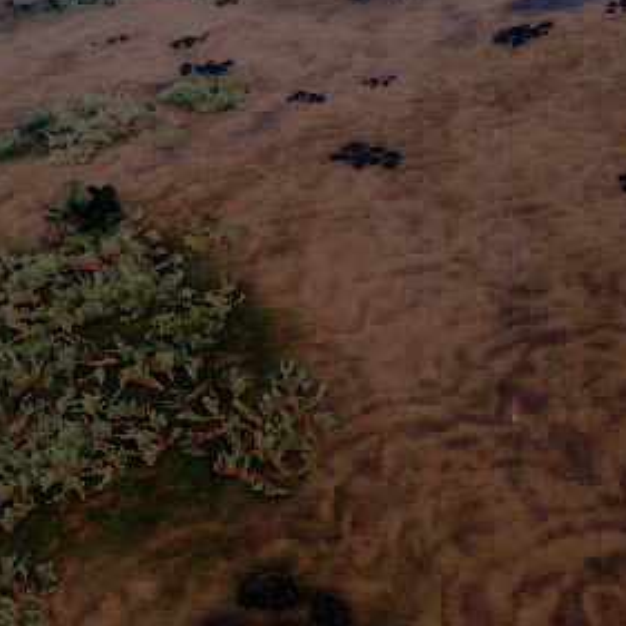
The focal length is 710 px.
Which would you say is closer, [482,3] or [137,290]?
[137,290]

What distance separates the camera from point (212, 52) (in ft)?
41.1

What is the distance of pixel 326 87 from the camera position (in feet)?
33.6

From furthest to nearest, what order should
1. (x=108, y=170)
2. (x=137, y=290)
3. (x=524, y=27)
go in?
(x=524, y=27) → (x=108, y=170) → (x=137, y=290)

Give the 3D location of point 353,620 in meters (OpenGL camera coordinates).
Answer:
(0.19, -1.53, -3.42)

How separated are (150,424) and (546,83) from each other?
700 centimetres

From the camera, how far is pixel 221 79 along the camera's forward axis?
10.7m

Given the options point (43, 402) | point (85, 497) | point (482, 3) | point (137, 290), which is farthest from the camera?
point (482, 3)

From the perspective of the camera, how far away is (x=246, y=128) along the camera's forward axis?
930 cm

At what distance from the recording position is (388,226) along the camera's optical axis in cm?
681

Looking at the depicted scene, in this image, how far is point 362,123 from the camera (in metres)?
8.95

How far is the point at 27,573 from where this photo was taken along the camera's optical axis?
377 cm

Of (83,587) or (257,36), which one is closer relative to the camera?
(83,587)

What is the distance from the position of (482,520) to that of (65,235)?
16.3ft

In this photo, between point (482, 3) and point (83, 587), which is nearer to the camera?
point (83, 587)

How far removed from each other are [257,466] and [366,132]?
543 cm

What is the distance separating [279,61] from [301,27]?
195 centimetres

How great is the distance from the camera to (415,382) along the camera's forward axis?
4.92m

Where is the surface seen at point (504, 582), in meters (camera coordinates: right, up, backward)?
(0.95, -1.37, -3.55)

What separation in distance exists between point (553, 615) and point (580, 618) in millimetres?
122

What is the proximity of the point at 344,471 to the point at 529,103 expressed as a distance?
619 centimetres

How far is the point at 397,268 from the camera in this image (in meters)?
6.22

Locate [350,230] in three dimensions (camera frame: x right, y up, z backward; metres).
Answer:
(0.32, 0.73, -6.78)
